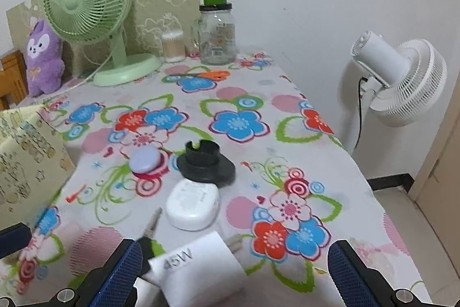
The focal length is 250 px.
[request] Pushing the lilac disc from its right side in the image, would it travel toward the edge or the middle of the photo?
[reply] the edge
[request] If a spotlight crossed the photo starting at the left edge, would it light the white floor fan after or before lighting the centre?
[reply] after
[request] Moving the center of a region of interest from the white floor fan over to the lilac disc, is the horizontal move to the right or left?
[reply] left
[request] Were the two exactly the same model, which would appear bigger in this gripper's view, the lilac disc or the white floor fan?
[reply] the lilac disc
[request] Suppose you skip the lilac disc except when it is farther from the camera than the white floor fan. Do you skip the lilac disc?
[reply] yes
